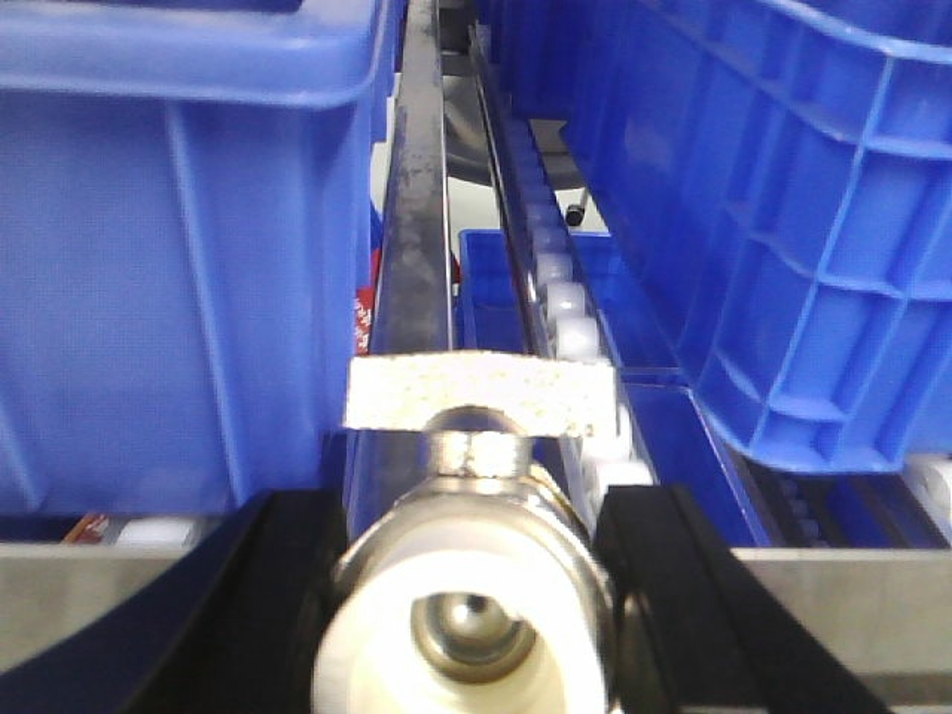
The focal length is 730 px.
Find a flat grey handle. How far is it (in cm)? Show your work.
Position in the image: (479, 397)
Edge pixels: (348, 386), (616, 399)
Size in the image = sqrt((616 - 348)^2 + (399 - 386)^2) = 268 px
Real size ≈ 4.2 cm
Distance = focal length * real size / size in the image = 730 * 4.2 / 268 = 11.4 cm
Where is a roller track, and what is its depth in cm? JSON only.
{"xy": [573, 320], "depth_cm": 39.9}
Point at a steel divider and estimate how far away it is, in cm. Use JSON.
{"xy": [409, 225], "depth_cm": 41.7}
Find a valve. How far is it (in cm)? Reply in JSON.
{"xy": [469, 610], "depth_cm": 9.6}
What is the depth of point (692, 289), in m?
0.35
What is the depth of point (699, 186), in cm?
34.4
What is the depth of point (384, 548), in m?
0.09
